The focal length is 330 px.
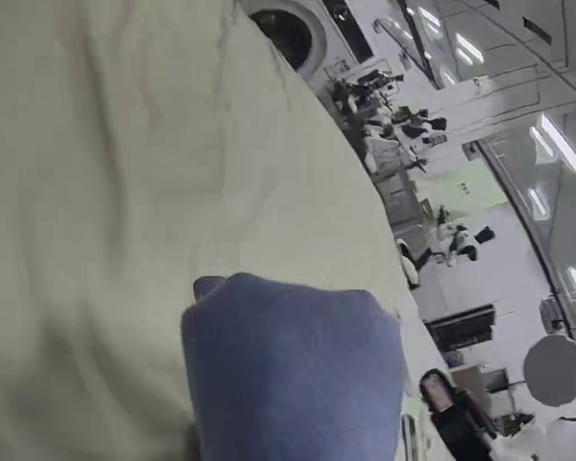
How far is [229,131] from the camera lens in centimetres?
39.2

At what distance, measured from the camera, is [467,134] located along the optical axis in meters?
6.64

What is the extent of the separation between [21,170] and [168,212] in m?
0.11

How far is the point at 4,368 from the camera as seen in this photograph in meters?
0.11

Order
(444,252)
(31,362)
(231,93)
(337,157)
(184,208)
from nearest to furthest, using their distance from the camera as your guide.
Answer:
(31,362)
(184,208)
(231,93)
(337,157)
(444,252)

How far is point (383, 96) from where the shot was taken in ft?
21.77

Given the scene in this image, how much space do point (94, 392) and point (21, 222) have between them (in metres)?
0.10

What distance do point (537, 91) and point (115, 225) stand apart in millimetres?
8291

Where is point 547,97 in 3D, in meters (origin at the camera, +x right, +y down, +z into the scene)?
(5.492, -3.348, 5.656)

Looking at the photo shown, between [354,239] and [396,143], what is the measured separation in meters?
4.39

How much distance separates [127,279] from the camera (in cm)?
18.7

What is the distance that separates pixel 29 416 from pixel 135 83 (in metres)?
0.27

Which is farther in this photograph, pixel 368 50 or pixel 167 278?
pixel 368 50

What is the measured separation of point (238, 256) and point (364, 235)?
481mm

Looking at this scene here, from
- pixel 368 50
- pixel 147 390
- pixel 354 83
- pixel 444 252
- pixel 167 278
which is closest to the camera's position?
pixel 147 390

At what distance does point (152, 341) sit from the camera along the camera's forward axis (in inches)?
7.18

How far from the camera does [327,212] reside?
0.57 m

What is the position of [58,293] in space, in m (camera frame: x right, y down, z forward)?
(-0.122, 0.026, 0.148)

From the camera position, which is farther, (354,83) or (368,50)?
(354,83)

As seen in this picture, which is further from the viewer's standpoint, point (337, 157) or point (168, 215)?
point (337, 157)

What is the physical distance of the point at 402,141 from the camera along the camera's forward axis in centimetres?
450.8

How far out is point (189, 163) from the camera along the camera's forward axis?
295 millimetres

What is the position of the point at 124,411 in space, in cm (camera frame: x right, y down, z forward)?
(-9.1, 9.3, 14.8)
